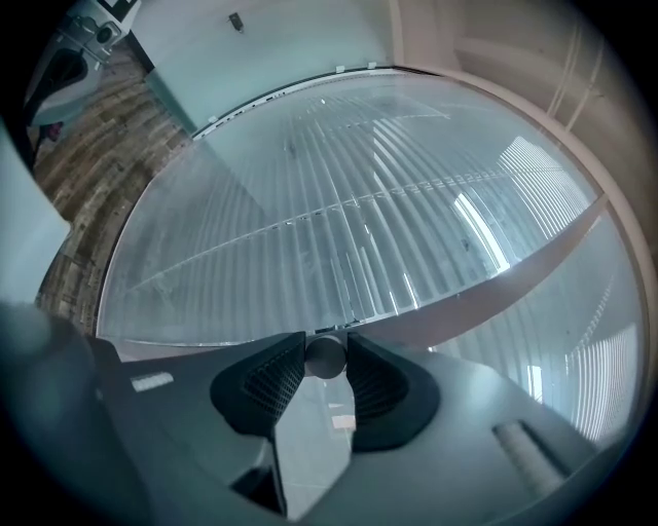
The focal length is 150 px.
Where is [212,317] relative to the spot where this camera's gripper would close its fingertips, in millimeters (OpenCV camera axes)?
(-163, 36, 84)

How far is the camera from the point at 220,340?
0.17m

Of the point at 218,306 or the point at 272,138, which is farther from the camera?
the point at 272,138

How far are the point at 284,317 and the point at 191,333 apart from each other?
17.3 cm

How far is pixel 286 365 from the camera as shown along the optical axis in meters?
0.07

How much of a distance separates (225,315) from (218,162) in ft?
1.88

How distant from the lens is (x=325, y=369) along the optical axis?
93 mm

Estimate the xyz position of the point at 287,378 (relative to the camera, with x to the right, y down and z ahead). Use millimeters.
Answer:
(-23, 70, 75)

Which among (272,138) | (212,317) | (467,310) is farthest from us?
(272,138)

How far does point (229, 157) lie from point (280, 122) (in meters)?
0.26

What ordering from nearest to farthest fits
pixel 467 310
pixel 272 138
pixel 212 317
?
pixel 467 310
pixel 212 317
pixel 272 138

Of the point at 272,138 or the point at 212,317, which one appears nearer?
the point at 212,317

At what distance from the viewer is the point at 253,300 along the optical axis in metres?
0.19

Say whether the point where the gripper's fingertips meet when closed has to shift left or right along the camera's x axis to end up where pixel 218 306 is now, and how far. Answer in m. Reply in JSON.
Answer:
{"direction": "left", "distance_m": 0.154}

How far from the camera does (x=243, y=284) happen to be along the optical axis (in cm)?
20.5

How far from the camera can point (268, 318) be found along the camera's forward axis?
0.572ft

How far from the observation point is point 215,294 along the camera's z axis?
0.681 ft

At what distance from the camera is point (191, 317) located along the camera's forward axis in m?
0.20

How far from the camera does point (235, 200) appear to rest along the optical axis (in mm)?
311

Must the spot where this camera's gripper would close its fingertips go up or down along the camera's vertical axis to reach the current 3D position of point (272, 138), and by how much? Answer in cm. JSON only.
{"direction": "up", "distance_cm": 46.3}

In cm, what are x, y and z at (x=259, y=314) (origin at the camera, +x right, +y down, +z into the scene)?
(-8.5, 7.1, 17.9)

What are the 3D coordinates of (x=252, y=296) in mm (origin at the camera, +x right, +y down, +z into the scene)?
(-100, 52, 193)

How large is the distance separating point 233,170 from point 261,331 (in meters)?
0.47

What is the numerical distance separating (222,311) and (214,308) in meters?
0.02

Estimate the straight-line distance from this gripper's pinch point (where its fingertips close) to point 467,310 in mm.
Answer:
138

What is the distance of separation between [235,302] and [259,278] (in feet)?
0.16

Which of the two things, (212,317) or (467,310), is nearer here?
(467,310)
